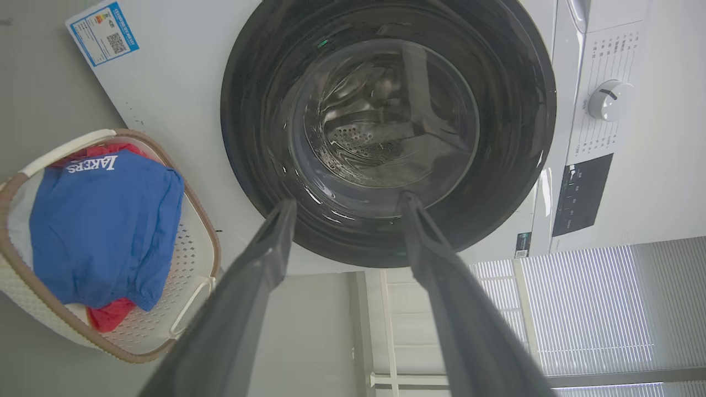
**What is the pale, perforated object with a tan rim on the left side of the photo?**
A laundry basket

**How much is the distance from the door at column 248, row 110 to the spot at column 330, row 176?**
Somewhere around 19.7 centimetres.

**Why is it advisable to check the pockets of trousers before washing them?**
Items left in the pockets, such as tissues, coins or pens, may be ruined or may damage the clothes or the machine.

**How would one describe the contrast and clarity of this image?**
Low contrast and hazy

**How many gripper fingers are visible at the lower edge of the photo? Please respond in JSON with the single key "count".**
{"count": 2}

